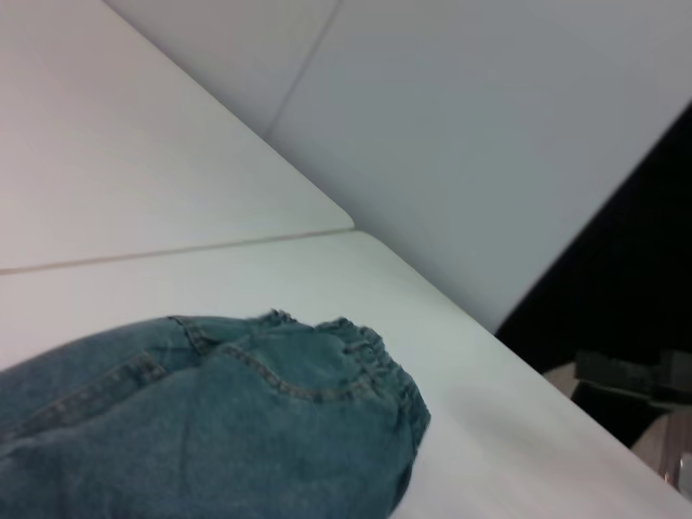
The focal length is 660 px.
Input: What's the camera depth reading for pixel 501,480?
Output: 48.3 cm
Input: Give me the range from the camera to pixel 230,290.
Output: 50.1 cm
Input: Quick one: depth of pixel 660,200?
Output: 67.2 cm
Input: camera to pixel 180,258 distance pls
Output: 50.0 cm
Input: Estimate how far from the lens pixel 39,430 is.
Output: 28.4 cm
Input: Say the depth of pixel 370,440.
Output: 36.5 cm
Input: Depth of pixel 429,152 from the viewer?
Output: 74.2 cm
